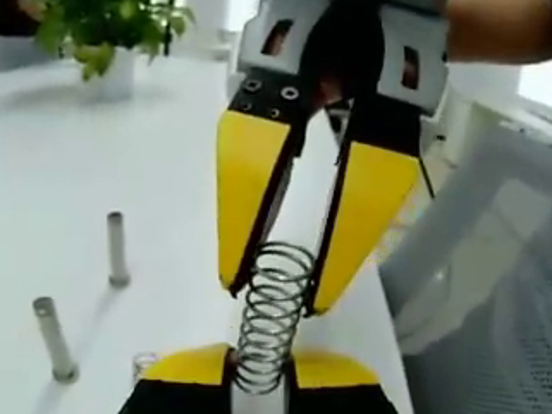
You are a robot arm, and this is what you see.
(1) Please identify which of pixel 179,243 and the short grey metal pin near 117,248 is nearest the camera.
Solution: The short grey metal pin near 117,248
